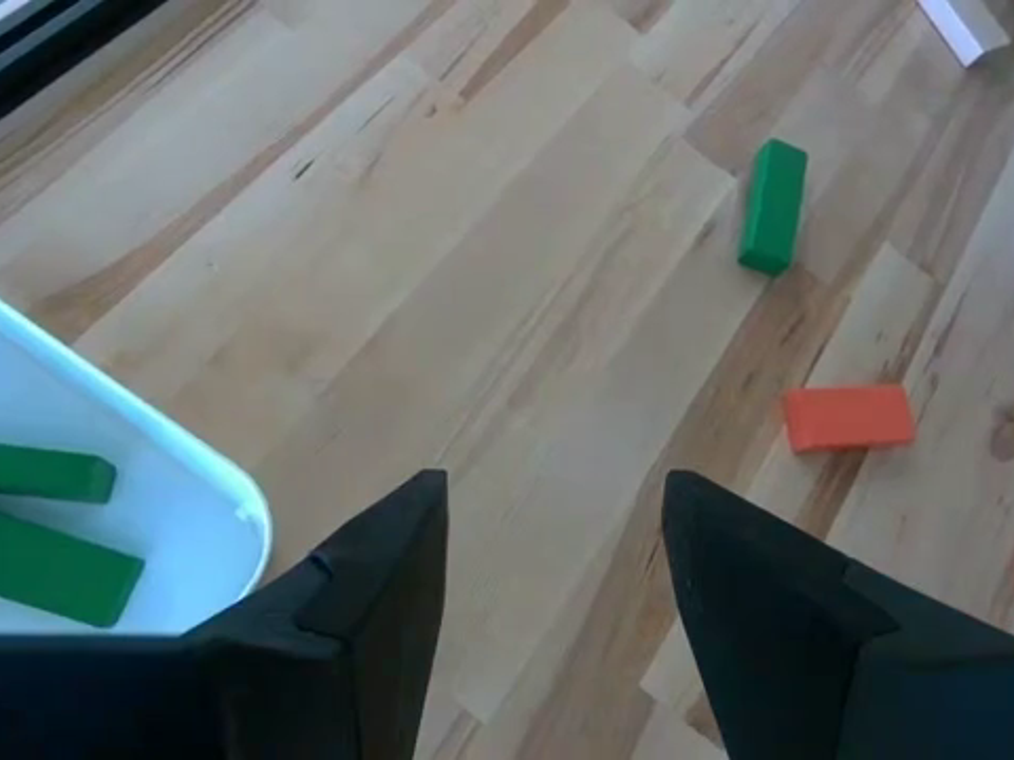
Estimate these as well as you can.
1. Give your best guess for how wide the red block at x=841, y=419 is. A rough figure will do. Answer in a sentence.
A gripper closing on the red block at x=841, y=419 needs an opening of about 29 mm.
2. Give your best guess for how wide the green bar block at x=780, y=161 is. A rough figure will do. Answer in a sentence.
A gripper closing on the green bar block at x=780, y=161 needs an opening of about 28 mm.
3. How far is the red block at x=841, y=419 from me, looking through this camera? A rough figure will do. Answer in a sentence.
Seen from the camera, the red block at x=841, y=419 lies at a depth of 327 mm.
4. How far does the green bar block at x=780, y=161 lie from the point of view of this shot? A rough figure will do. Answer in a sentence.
The depth at the green bar block at x=780, y=161 is 369 mm.
